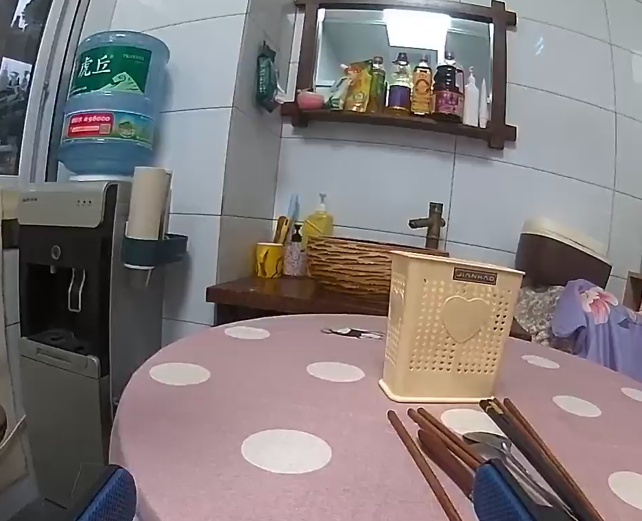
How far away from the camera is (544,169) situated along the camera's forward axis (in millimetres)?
1261

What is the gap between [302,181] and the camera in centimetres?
143.8

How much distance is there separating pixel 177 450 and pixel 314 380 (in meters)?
0.208

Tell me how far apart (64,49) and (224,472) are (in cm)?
128.8

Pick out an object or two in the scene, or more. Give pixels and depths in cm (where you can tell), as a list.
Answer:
- chopsticks (447, 502): 23.9 cm
- water dispenser (70, 297)

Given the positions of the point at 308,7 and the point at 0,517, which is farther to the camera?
the point at 308,7

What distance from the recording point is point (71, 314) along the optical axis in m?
0.907

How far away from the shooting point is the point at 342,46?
139.1 centimetres

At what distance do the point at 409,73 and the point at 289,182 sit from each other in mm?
556

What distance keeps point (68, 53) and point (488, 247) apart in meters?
1.459

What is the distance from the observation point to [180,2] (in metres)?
1.071

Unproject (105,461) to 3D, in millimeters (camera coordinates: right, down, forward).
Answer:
(-549, 484, 870)

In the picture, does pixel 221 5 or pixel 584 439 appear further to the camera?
pixel 221 5

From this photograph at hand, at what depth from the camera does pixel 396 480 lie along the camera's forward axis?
270 mm

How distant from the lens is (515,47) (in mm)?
1249

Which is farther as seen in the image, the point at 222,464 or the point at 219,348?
the point at 219,348

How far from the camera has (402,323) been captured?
0.418 meters

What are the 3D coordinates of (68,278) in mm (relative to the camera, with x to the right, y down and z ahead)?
(-611, 19, 897)
